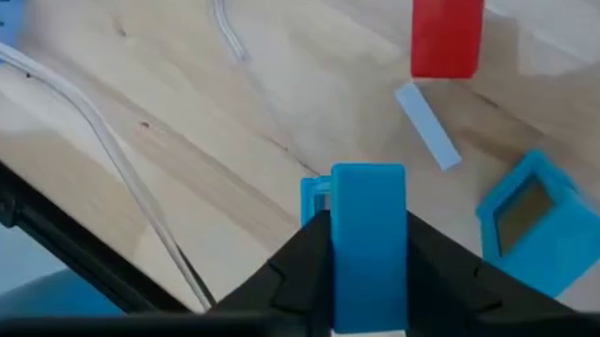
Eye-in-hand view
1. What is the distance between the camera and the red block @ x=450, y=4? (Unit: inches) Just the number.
4
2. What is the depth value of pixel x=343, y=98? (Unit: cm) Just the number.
18
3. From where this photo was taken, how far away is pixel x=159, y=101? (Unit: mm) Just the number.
217
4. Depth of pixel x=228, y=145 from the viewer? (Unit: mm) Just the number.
208
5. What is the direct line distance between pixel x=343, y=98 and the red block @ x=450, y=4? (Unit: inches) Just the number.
3
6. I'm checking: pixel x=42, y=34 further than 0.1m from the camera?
Yes
